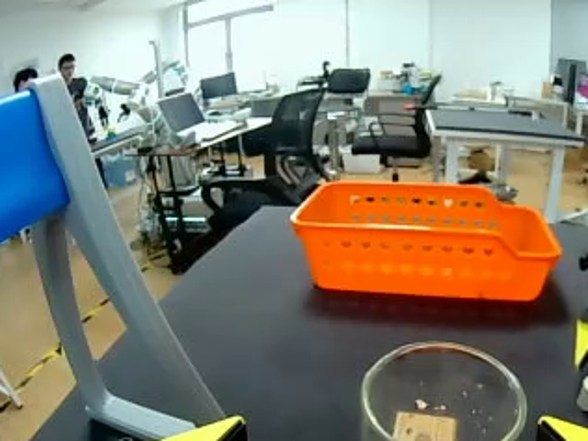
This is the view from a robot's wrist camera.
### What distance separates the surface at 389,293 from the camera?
428 mm

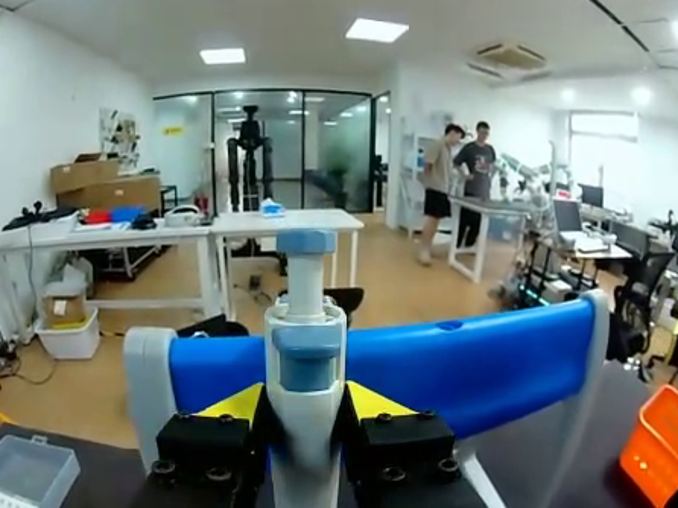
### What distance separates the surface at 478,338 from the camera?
150 mm

